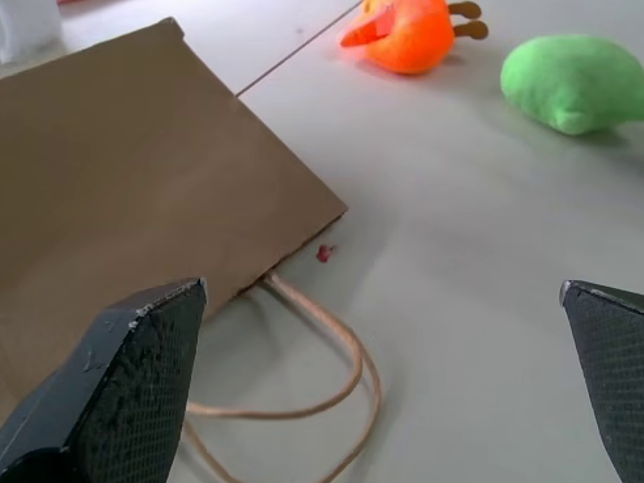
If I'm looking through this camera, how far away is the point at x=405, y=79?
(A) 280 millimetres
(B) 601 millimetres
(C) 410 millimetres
C

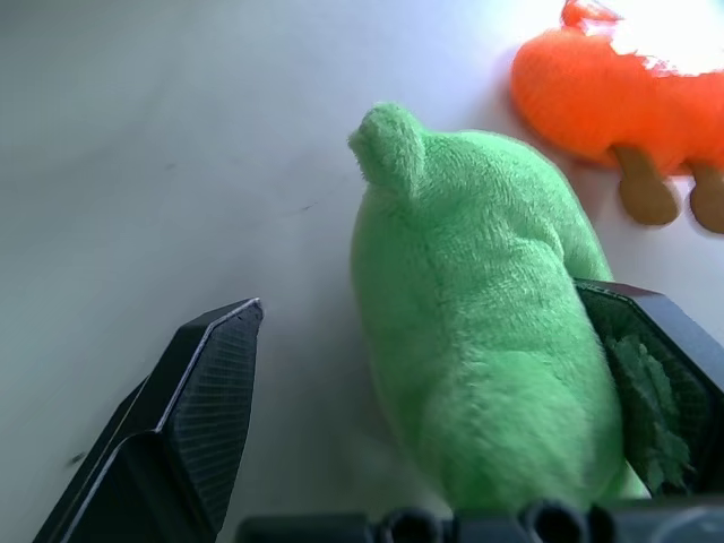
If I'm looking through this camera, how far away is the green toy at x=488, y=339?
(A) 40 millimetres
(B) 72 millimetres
B

